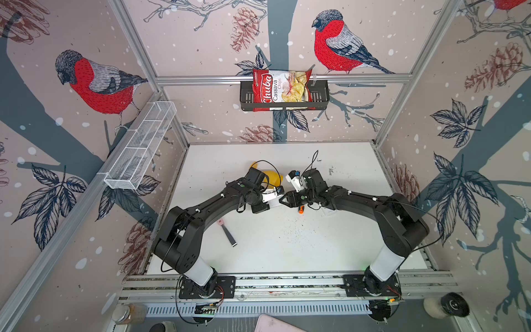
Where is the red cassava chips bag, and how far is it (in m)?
(272, 89), 0.884 m
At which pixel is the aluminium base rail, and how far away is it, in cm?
(443, 283), 76.3 cm
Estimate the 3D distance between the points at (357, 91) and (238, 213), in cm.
83.6
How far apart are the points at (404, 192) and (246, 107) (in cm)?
91.0
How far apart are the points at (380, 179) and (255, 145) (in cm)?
73.4
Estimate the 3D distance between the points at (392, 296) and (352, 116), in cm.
85.2
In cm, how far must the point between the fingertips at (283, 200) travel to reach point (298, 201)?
10.3
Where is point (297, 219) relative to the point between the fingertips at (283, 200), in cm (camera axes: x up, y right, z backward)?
-9.2, 6.6, -2.4
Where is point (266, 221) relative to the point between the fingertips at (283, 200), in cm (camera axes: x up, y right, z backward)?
-10.0, -7.7, -1.5
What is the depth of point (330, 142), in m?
1.27
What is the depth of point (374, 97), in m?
1.06
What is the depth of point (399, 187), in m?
1.07
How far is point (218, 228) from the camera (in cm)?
88.9
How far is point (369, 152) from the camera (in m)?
1.21
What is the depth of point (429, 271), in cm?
80.5
